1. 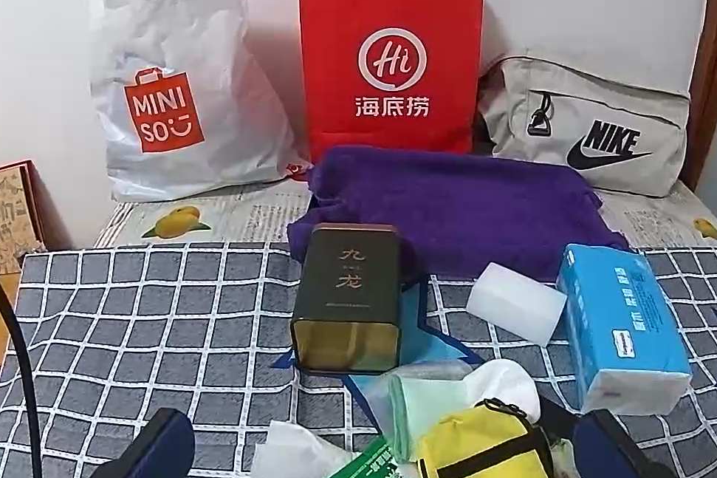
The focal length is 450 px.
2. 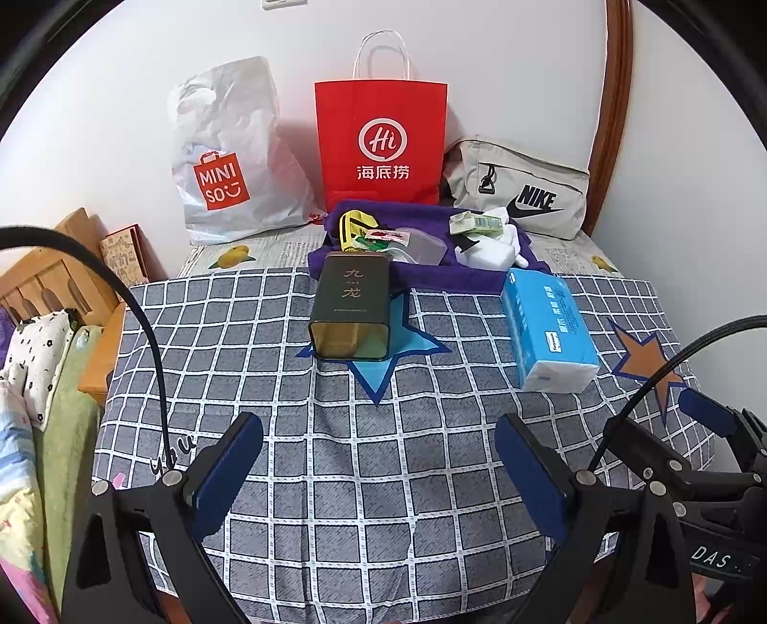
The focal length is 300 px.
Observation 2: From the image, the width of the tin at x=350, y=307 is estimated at 7.8 centimeters.
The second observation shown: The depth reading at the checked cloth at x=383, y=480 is 23.6 centimeters.
